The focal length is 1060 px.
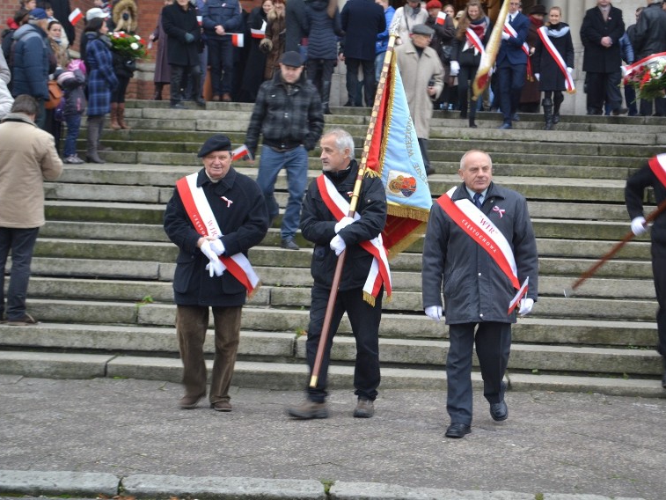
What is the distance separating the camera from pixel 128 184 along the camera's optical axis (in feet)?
36.9

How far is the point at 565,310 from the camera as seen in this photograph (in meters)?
9.01

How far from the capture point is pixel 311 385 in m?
6.99

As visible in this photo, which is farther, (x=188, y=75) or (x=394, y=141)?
(x=188, y=75)

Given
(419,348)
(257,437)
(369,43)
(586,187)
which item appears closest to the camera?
(257,437)

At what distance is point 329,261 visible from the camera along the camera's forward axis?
711cm

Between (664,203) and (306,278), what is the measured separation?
10.4 ft

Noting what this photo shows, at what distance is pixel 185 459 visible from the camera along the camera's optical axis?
6051 millimetres

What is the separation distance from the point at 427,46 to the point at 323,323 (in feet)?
17.6

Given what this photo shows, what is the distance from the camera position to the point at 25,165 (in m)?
8.95

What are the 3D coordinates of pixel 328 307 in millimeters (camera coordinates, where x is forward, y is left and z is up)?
(6922, 29, -377)

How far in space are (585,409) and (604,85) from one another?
8.77 m

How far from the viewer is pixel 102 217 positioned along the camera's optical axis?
34.5 ft

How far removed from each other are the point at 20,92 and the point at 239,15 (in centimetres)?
449

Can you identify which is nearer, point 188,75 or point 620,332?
point 620,332

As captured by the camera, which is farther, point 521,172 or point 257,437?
point 521,172

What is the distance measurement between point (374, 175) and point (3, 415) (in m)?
2.95

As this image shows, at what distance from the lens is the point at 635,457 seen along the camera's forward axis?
6.34 meters

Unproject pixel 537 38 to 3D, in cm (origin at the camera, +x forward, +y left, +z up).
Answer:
(1446, -280, 289)

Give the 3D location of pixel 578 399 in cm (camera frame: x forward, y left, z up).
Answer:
(787, -183, -111)

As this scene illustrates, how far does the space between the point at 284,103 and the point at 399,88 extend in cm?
234

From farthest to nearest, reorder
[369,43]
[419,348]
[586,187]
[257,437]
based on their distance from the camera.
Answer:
[369,43], [586,187], [419,348], [257,437]

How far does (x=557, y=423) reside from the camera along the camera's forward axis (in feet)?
23.3
